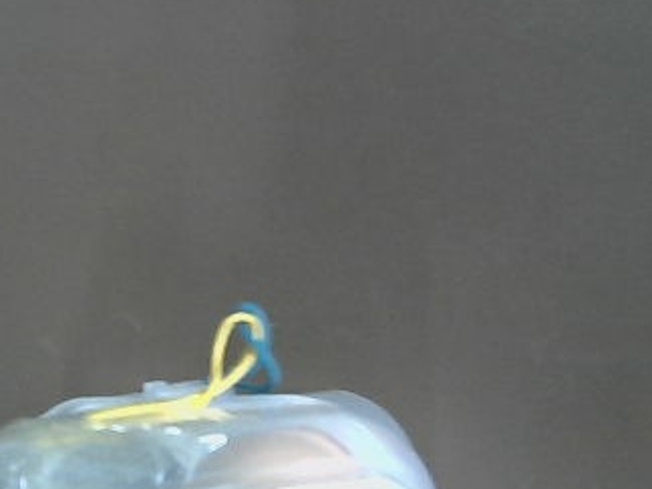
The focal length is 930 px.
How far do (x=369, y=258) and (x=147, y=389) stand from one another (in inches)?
3.02

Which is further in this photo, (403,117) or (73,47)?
(73,47)

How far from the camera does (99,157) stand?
28.5 cm

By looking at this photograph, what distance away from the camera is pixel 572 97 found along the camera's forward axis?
24.3 centimetres

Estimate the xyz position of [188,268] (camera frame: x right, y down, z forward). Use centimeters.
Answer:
(-4.1, 0.7, 27.4)

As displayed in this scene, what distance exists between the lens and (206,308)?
27.1 centimetres

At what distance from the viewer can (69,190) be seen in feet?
0.944

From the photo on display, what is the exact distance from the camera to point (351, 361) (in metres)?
0.257

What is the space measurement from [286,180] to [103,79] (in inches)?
2.76

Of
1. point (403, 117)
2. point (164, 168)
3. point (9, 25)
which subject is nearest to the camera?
point (403, 117)

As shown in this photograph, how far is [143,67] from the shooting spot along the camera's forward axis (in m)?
0.281

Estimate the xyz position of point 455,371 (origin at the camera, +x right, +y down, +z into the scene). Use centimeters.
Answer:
(3.3, 3.3, 24.8)

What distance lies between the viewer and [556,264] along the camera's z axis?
0.794ft

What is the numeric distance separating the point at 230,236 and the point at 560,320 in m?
0.093

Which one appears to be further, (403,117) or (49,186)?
(49,186)

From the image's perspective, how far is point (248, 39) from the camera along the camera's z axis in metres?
0.271

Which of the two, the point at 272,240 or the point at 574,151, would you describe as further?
the point at 272,240

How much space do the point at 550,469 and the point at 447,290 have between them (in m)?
0.051

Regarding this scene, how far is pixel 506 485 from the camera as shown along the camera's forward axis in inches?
9.54

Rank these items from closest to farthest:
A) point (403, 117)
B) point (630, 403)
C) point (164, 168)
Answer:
point (630, 403) < point (403, 117) < point (164, 168)

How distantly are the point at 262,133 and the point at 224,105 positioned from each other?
0.015 metres

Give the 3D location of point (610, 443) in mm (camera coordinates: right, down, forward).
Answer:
(68, 48, 236)

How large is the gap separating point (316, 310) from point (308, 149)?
0.045m
